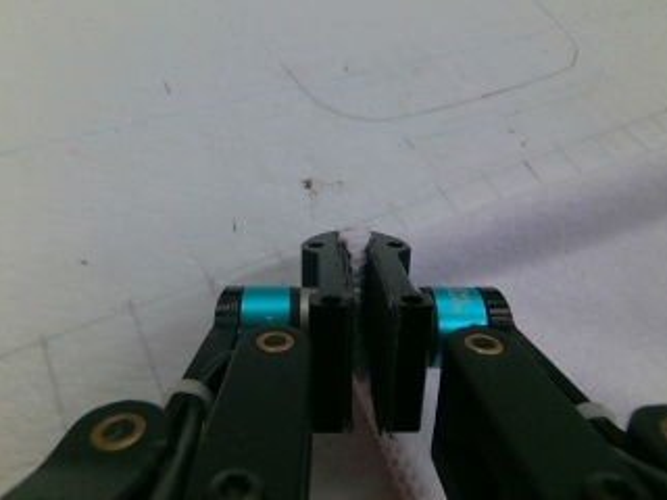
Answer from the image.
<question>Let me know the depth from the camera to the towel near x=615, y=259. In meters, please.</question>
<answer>Roughly 0.158 m.</answer>
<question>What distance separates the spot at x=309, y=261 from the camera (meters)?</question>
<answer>Roughly 0.099 m.</answer>
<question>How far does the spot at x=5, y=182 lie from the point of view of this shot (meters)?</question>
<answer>Roughly 0.114 m.</answer>
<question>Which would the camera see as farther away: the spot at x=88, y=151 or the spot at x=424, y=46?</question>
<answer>The spot at x=424, y=46.</answer>
